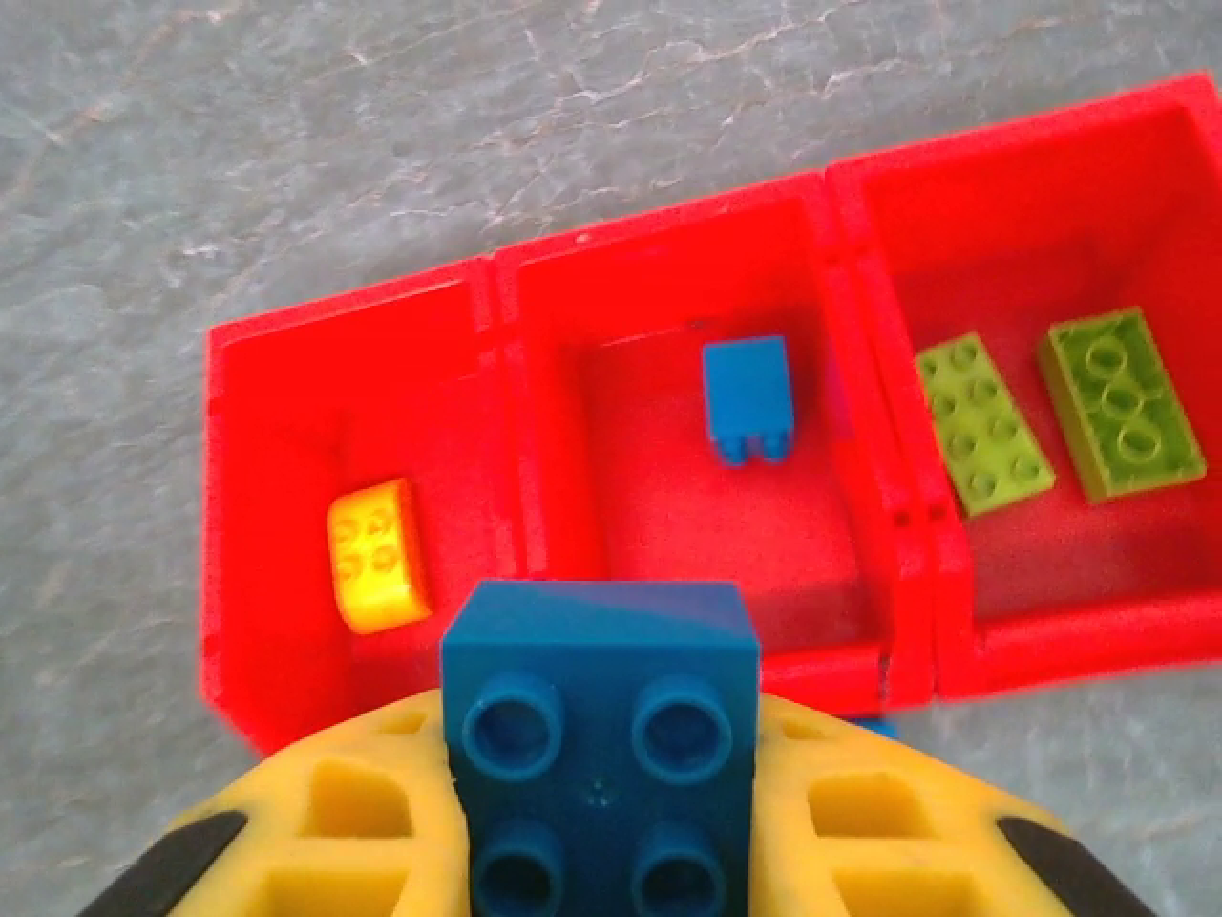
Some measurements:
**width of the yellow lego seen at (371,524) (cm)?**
About 3.5cm.

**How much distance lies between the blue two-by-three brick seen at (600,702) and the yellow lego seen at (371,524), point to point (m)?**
About 0.266m.

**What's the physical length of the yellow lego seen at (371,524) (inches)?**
About 2.3in.

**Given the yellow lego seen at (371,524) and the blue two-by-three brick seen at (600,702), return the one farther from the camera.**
The yellow lego.

